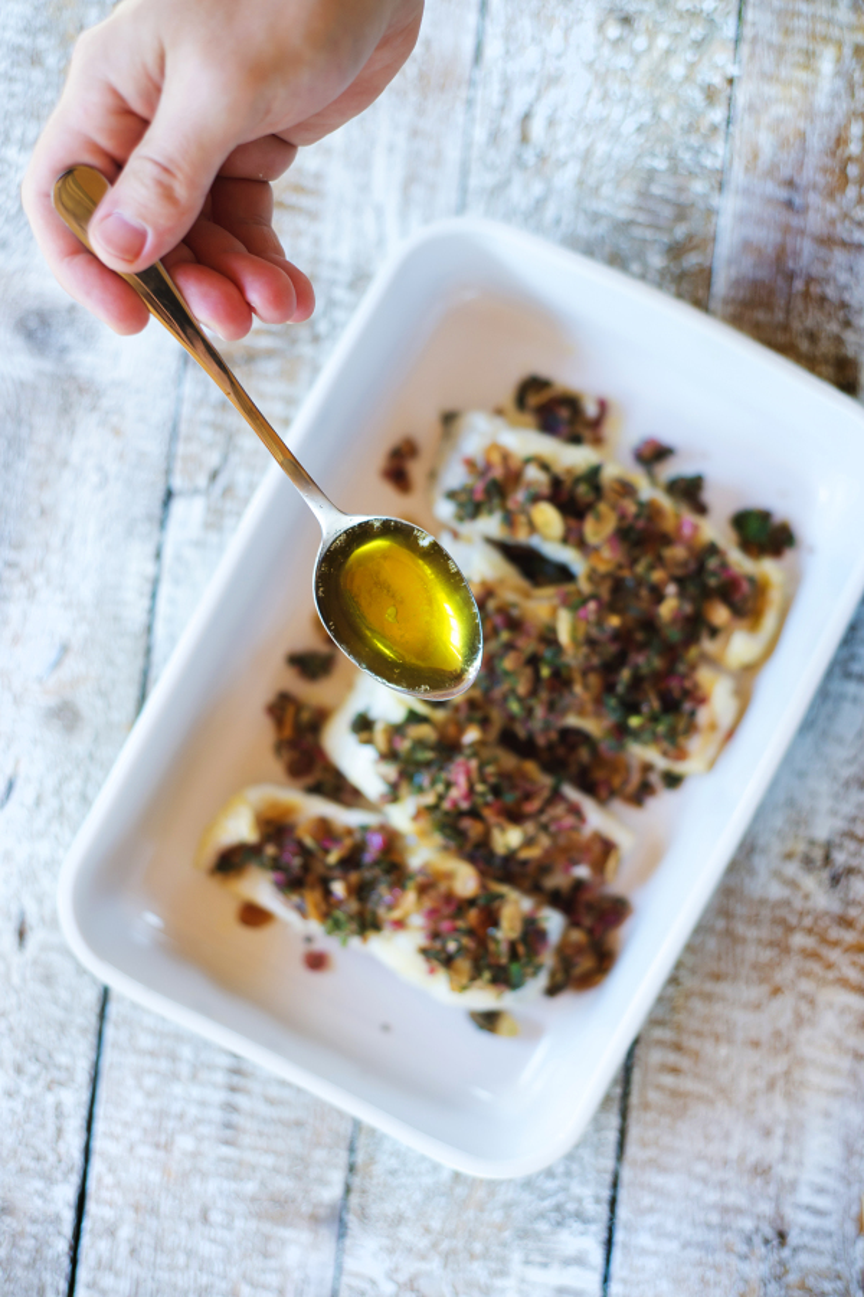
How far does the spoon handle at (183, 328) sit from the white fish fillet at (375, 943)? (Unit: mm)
202 mm
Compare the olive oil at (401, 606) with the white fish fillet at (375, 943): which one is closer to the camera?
the olive oil
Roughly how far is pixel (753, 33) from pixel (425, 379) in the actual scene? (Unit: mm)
157 mm
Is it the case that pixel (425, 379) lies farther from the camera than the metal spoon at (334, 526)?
yes
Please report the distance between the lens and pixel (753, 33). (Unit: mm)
392 mm
